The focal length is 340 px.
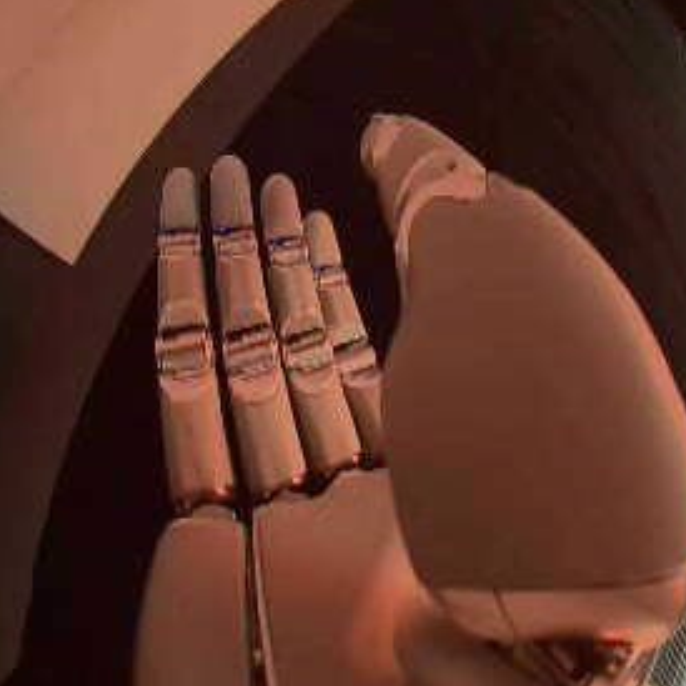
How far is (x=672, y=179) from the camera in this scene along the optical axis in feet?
3.345

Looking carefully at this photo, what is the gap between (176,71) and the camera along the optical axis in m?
0.175

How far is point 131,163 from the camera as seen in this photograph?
0.188 metres

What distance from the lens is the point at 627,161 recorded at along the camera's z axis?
92.6 centimetres

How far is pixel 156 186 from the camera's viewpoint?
24.9 centimetres

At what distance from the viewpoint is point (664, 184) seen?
996 millimetres

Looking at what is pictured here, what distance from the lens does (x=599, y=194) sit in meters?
0.874

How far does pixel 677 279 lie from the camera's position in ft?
3.242

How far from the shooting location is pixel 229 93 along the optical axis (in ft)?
0.879
